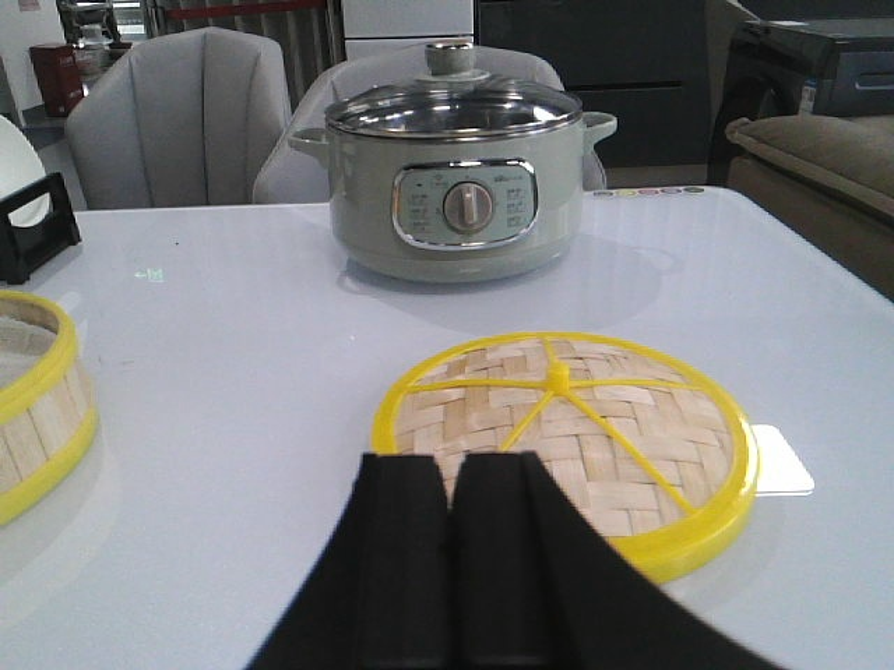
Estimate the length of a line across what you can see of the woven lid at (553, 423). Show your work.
Physical span ≈ 21.4 cm
Endpoints: (416, 367), (748, 503)
Apparent span = √((748 - 416)² + (503 - 367)²) = 359 px
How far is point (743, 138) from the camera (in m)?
1.584
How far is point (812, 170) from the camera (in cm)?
134.3
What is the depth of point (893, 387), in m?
0.460
